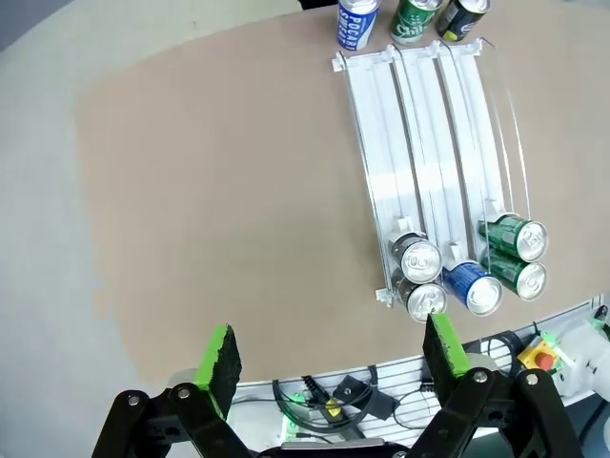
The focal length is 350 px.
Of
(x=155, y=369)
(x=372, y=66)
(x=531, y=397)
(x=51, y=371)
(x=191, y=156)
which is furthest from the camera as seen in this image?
(x=51, y=371)

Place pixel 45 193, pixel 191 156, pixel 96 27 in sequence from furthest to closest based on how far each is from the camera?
pixel 45 193 > pixel 96 27 > pixel 191 156

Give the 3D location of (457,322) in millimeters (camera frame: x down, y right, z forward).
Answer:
(154, 261, 537)

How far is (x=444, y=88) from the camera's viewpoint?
18.80 inches

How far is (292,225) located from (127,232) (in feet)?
0.953

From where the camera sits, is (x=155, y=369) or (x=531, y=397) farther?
(x=155, y=369)

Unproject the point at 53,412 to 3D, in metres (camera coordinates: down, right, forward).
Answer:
(1.225, -1.708, 1.669)

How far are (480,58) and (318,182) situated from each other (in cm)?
34.5

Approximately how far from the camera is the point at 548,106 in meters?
0.468

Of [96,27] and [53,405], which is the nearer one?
[96,27]

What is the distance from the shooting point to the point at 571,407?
2.062ft

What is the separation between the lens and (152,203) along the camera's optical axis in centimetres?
53.7

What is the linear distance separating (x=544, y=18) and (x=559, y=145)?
24.9 centimetres

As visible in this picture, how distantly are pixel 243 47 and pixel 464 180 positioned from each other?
406 mm

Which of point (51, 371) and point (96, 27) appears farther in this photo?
point (51, 371)

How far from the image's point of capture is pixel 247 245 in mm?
537

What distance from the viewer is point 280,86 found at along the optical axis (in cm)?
49.5

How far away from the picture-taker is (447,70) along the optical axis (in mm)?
468

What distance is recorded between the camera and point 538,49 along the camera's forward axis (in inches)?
17.77

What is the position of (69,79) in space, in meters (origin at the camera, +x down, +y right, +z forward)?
(-0.785, -1.207, 1.353)

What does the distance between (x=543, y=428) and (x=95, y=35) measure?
6.507 ft

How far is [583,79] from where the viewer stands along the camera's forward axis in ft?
1.480

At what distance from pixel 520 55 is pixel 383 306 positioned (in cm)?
49.8
